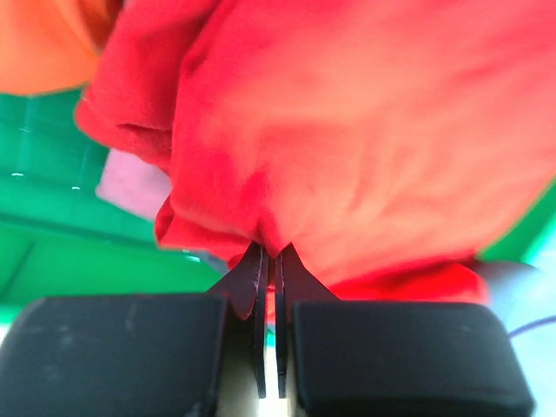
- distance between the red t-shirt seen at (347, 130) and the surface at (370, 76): 1.0 inches
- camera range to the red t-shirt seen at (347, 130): 6.3 inches
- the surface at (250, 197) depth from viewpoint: 5.2 inches
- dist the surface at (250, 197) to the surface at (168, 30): 2.6 inches
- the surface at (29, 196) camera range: 7.6 inches
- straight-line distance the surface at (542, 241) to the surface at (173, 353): 11.0 inches
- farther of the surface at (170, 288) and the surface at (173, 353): the surface at (170, 288)
